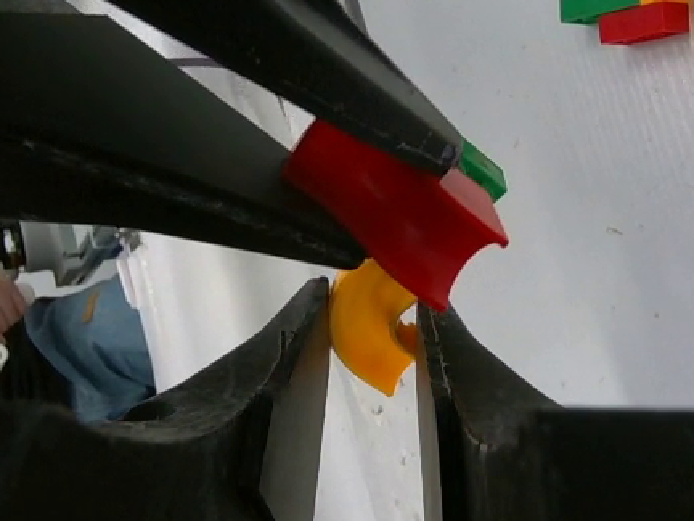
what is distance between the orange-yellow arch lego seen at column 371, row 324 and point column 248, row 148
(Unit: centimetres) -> 6 cm
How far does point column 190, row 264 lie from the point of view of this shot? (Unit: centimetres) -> 66 cm
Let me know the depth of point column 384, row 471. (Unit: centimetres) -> 40 cm
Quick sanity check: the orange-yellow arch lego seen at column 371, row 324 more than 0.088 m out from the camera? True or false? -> true
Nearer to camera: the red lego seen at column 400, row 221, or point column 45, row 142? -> point column 45, row 142
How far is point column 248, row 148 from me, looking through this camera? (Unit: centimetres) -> 9 cm
